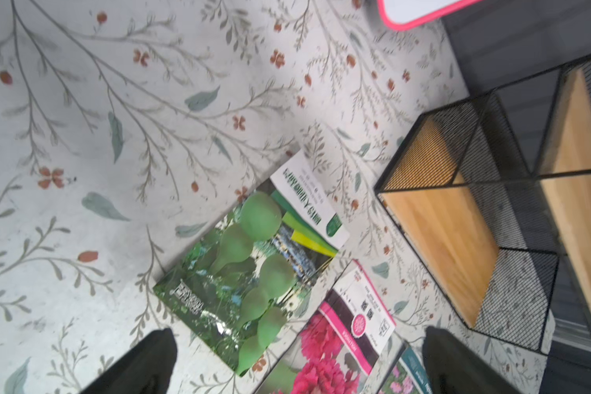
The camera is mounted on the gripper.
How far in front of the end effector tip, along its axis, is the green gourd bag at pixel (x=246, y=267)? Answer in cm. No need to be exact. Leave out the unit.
13
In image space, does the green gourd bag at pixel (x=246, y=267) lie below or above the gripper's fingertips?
above
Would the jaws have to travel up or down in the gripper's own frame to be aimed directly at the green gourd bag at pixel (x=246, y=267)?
down
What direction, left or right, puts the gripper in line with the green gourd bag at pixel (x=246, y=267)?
left
